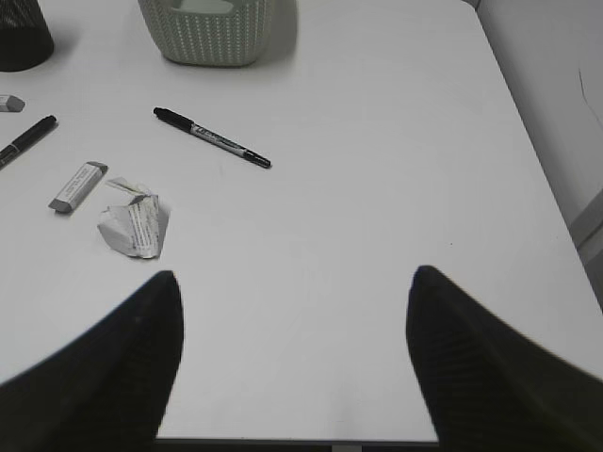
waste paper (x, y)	x=136, y=227
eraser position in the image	x=76, y=185
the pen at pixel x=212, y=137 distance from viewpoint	46.0 centimeters
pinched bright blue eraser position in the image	not in the image
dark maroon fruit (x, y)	not visible
